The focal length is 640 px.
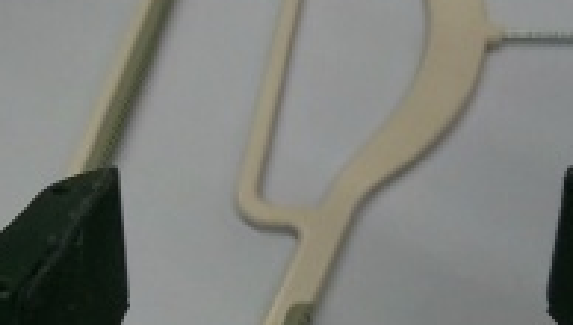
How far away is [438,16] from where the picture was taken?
22.0cm

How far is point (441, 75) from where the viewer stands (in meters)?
0.207

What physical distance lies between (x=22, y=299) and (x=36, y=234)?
14 millimetres

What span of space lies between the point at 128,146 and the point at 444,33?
0.364 feet

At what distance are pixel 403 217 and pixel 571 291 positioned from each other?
0.283 ft

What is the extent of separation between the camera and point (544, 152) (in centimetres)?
18.8

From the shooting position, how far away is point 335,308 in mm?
171

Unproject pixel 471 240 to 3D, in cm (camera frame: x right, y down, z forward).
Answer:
(5.1, 2.1, 17.6)

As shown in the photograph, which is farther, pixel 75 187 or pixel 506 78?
pixel 506 78

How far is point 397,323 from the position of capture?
16.7 cm

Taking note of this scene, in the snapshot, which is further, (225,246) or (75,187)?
(225,246)

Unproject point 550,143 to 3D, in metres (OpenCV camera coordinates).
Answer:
(0.078, -0.006, 0.189)

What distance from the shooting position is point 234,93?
0.216 metres

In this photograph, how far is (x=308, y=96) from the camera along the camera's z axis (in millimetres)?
210

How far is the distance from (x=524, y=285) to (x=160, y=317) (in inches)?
3.85

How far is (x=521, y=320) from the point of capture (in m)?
0.163

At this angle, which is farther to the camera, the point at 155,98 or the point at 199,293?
the point at 155,98
